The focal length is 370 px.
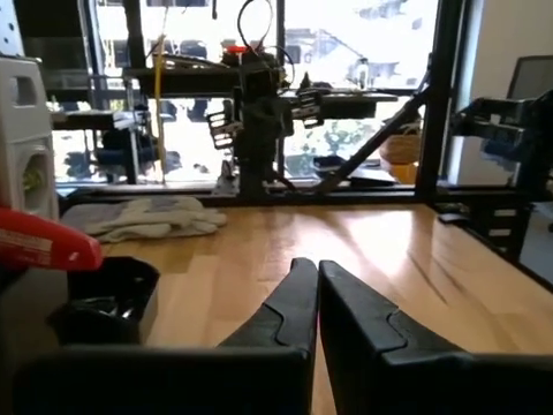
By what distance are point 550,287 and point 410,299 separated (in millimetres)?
184

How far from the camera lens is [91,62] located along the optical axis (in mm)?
2333

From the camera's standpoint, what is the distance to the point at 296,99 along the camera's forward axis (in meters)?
0.601

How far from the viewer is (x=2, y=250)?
0.559 ft

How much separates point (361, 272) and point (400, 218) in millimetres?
247

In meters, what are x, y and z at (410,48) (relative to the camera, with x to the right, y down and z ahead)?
(1.016, -1.199, 2.832)

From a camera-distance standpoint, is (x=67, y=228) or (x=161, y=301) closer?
(x=67, y=228)

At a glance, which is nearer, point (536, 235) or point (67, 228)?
point (67, 228)

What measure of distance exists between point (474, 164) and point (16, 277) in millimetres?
3158

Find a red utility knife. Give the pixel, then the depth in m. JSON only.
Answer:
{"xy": [16, 241], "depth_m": 0.171}

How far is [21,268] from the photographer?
0.190 meters

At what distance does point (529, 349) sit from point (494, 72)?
3.145 meters

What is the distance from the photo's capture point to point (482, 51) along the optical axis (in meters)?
2.855

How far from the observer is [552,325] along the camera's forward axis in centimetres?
39.1

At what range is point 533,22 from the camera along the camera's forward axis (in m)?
2.777

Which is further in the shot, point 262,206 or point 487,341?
point 262,206

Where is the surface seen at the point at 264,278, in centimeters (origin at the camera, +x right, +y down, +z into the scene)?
(-1.6, 9.3, 48.8)

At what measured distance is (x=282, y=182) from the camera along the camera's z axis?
2.599 ft
